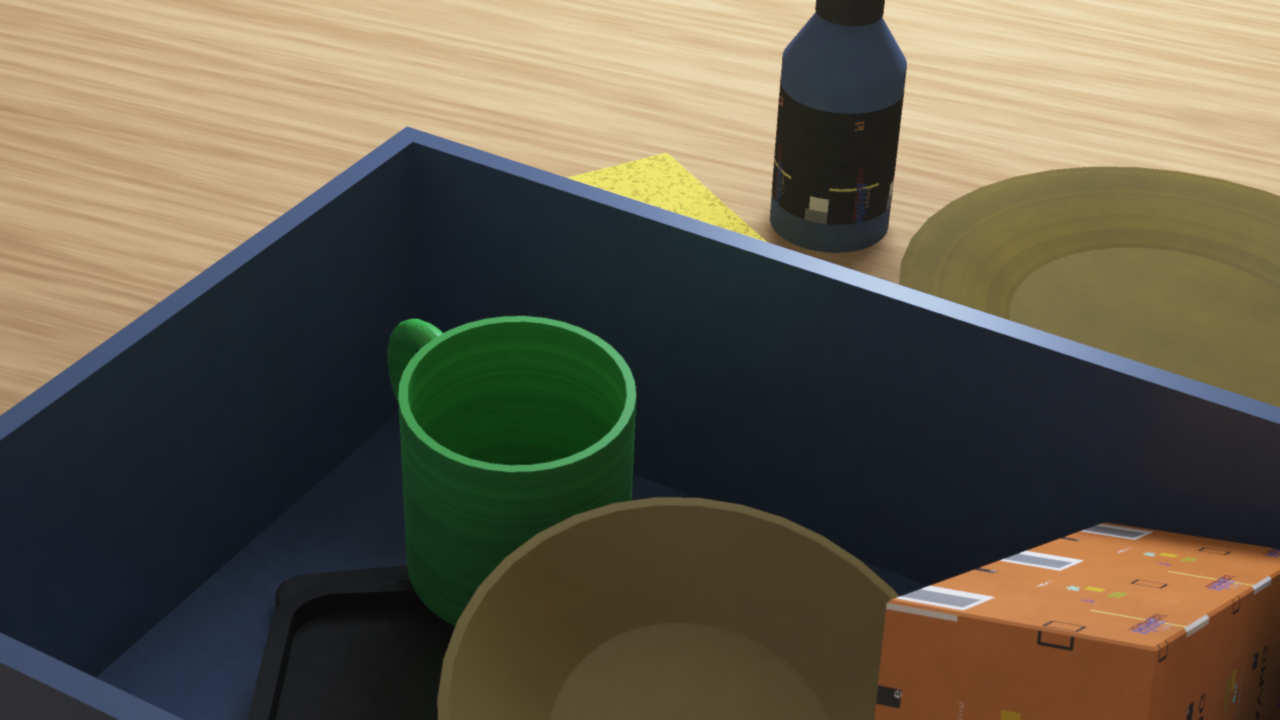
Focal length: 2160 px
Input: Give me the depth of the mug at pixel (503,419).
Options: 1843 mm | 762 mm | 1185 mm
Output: 762 mm
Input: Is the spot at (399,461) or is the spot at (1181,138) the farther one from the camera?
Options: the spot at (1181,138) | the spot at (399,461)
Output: the spot at (1181,138)
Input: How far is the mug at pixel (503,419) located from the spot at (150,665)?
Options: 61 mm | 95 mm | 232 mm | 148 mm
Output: 148 mm
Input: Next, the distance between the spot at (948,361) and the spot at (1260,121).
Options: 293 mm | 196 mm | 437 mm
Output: 437 mm
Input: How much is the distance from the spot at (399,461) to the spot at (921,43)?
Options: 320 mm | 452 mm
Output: 452 mm
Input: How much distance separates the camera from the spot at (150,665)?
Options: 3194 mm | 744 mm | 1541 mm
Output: 744 mm
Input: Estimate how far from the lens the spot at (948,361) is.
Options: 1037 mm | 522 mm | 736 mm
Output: 736 mm
